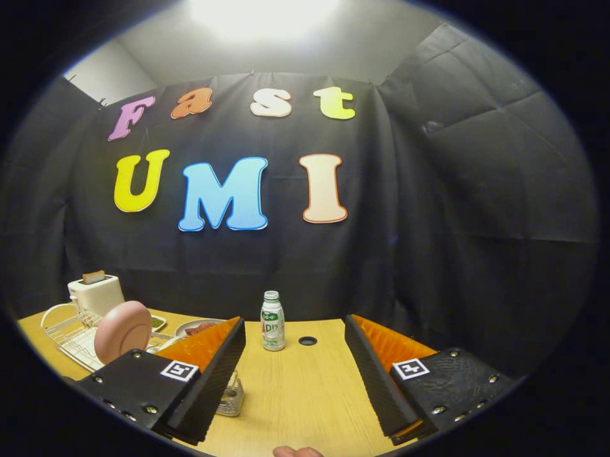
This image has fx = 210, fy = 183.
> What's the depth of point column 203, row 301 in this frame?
In camera coordinates, point column 203, row 301 has a depth of 64.4 cm.
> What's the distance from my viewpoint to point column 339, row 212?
In camera coordinates, point column 339, row 212 has a depth of 72.7 cm.
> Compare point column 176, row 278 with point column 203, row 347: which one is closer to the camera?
Between point column 176, row 278 and point column 203, row 347, the one closer to the camera is point column 203, row 347.
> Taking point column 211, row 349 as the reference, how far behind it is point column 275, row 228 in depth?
In this image, point column 275, row 228 is behind point column 211, row 349 by roughly 61.0 cm.
